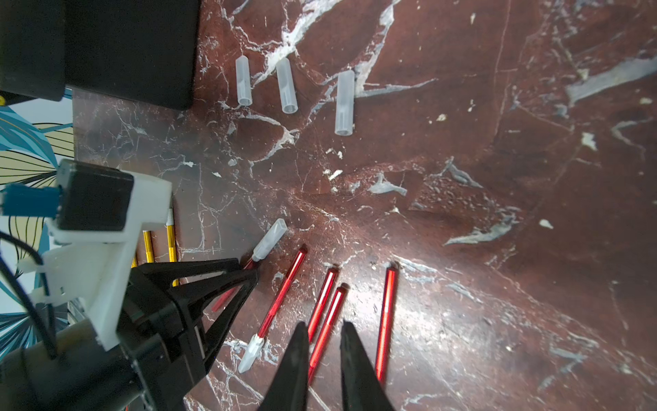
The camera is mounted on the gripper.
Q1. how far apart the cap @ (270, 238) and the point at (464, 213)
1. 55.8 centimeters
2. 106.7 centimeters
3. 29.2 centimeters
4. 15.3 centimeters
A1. 4. 15.3 centimeters

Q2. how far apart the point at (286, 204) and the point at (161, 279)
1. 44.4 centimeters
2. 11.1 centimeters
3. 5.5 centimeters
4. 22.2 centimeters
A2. 2. 11.1 centimeters

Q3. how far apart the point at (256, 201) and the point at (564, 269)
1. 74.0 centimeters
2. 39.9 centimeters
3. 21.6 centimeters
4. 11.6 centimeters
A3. 3. 21.6 centimeters

